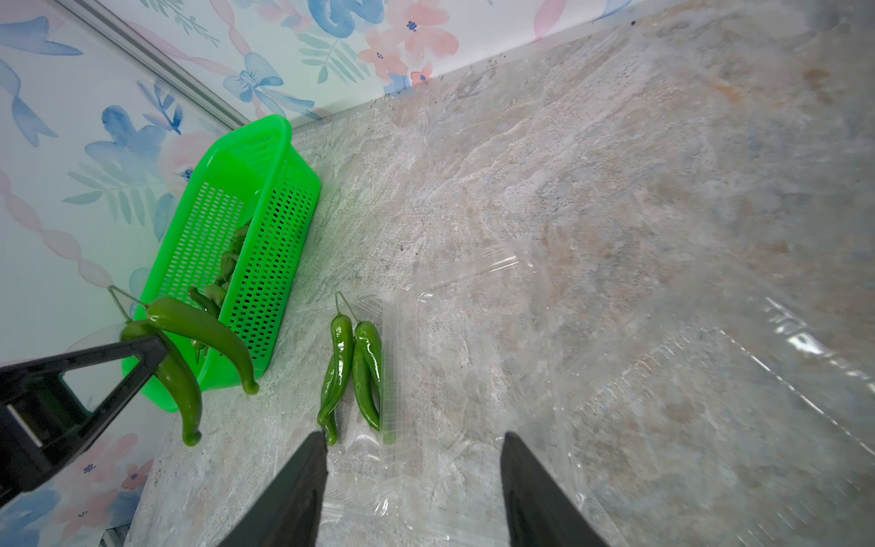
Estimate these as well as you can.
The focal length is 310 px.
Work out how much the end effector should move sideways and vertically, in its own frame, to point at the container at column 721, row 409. Right 187 mm, down 67 mm
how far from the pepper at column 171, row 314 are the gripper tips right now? Approx. 221 mm
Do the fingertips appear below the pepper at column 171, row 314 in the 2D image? Yes
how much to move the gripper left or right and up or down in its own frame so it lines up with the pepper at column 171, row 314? Left 181 mm, down 36 mm
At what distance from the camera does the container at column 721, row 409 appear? Approx. 189 mm
